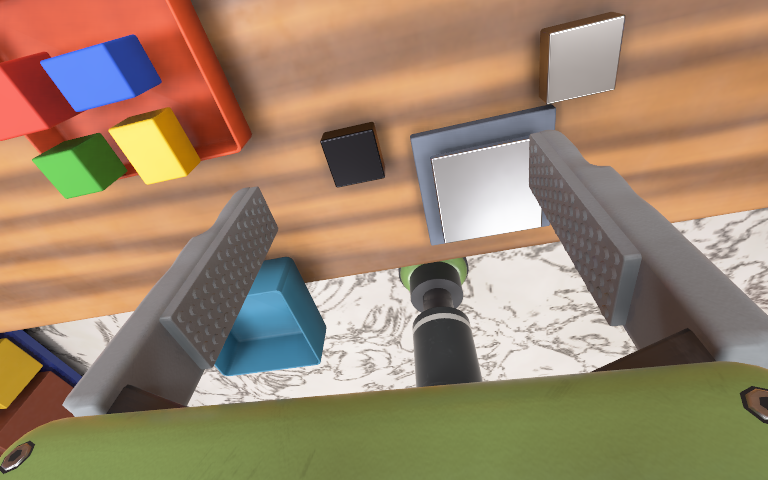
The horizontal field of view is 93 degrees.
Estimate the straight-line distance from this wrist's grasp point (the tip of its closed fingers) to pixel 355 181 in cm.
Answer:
21.4

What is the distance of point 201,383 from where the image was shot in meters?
2.18

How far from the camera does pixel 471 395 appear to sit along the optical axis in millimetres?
45

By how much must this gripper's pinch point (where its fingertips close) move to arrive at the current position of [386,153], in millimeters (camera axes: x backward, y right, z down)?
(-214, 0, -64)

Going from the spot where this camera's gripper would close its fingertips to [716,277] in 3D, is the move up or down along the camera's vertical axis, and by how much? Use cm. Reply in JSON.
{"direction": "down", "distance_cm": 2.8}

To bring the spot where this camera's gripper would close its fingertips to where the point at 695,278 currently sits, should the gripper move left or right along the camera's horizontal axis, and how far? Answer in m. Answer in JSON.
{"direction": "right", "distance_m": 0.053}

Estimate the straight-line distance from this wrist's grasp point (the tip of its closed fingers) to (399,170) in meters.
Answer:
0.23

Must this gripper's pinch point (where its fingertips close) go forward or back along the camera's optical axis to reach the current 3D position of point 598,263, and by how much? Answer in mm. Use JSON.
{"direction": "back", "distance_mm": 59}

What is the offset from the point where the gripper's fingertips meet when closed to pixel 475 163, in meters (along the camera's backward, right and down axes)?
(-0.186, 0.080, -0.048)

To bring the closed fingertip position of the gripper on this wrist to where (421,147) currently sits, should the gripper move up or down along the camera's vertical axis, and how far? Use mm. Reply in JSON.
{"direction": "up", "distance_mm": 65}

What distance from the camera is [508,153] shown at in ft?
1.06

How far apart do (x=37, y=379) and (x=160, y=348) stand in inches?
101.53

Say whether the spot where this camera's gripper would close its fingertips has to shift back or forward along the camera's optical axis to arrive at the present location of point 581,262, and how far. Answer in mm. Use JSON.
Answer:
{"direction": "back", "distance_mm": 46}

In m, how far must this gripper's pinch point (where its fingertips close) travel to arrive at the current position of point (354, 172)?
0.21

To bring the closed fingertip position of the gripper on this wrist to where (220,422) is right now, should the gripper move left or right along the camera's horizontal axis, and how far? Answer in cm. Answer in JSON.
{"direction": "left", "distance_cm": 2.5}

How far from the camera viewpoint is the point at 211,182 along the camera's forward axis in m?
0.38

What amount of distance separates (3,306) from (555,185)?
2.311 ft

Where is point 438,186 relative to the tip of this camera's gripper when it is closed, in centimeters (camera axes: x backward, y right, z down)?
(-20.1, 4.9, -2.9)

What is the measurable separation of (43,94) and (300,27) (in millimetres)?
194

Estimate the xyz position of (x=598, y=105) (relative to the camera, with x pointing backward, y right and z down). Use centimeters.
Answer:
(-32.8, 19.3, -12.1)
